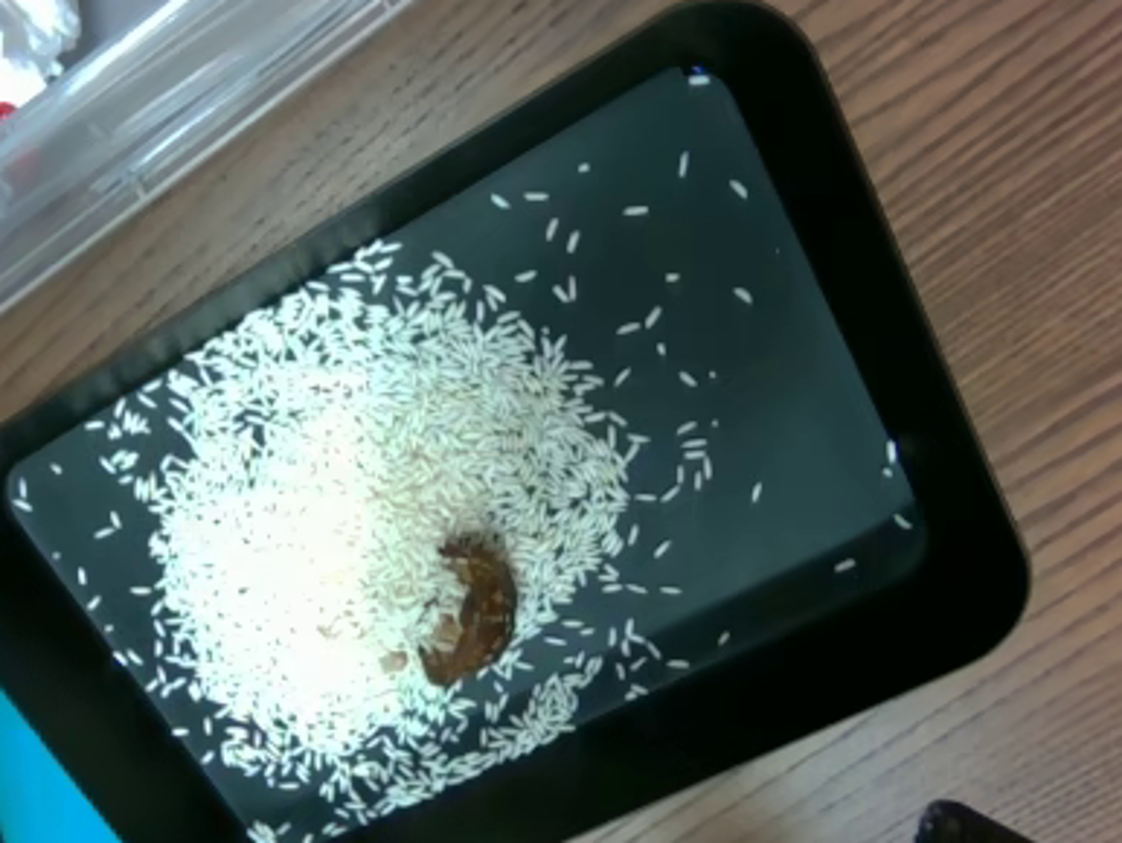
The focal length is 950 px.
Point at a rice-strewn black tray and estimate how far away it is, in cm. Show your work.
Pixel: (838, 582)
Edge pixels: (84, 788), (907, 283)
Span in pixels = √((907 - 84)² + (788 - 283)²) = 966 px
Actual span ≈ 27.2 cm
Depth = focal length · actual span / span in pixels = 950 · 27.2 / 966 = 26.7 cm
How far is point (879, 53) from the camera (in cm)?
24.8
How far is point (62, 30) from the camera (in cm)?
23.7
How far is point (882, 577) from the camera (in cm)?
29.2
